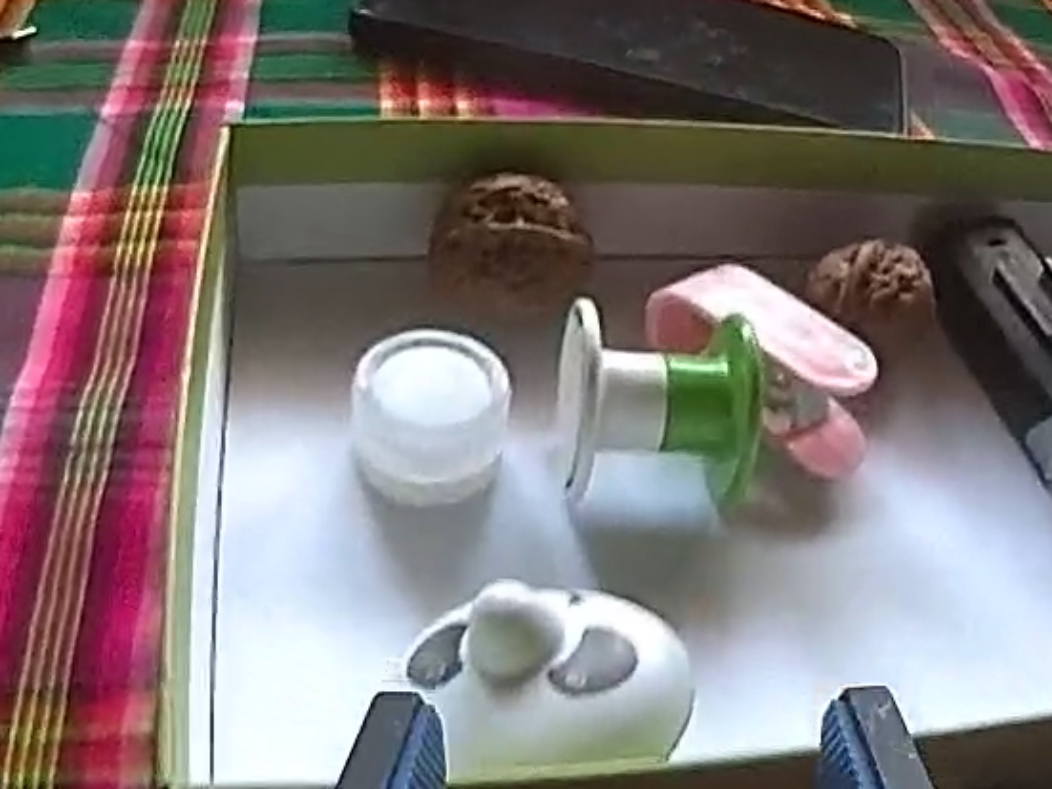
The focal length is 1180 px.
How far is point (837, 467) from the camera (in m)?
0.216
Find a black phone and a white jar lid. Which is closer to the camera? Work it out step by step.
Black phone: pixel (631, 27), depth ≈ 33.0 cm
White jar lid: pixel (428, 405), depth ≈ 19.5 cm
Compare the depths: 19.5 < 33.0
Answer: white jar lid
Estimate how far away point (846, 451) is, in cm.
21.7
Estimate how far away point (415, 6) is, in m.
0.317
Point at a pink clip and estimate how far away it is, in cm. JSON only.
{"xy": [791, 344], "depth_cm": 21.1}
